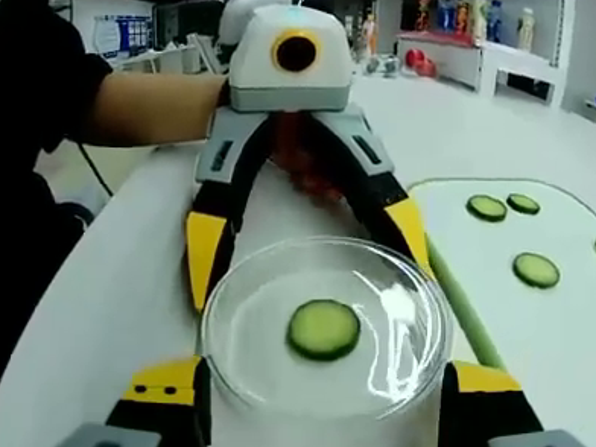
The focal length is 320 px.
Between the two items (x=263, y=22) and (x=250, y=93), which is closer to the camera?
(x=263, y=22)

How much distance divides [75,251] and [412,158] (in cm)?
32.1

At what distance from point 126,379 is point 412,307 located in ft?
0.447

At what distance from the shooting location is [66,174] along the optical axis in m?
2.171

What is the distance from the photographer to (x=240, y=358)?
13.1 centimetres

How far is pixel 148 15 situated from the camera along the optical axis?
18.574ft

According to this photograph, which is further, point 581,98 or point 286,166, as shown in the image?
point 581,98

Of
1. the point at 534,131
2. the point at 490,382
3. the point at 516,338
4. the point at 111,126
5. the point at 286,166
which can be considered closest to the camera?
the point at 490,382

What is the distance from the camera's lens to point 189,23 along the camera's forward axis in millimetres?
5576

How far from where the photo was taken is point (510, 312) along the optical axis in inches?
5.29

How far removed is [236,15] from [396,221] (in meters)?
0.156

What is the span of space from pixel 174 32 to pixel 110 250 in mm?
7301

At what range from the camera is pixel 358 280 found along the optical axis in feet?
0.527

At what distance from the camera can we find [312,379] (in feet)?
0.399

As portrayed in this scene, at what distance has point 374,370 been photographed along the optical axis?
0.402ft

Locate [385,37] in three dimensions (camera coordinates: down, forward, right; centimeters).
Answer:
(-350.9, 514.8, 160.3)

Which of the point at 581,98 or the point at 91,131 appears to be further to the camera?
the point at 581,98

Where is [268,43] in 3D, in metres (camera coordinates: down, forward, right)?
(-0.100, 0.158, -0.018)

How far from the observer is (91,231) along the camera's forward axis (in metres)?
0.211

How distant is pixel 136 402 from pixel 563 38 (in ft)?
4.201

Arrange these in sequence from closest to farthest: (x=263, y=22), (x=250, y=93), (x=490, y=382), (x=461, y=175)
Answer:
(x=490, y=382), (x=263, y=22), (x=250, y=93), (x=461, y=175)

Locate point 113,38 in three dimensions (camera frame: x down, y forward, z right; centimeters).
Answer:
(-380.4, 511.2, -399.1)

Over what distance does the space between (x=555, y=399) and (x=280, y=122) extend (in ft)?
0.749
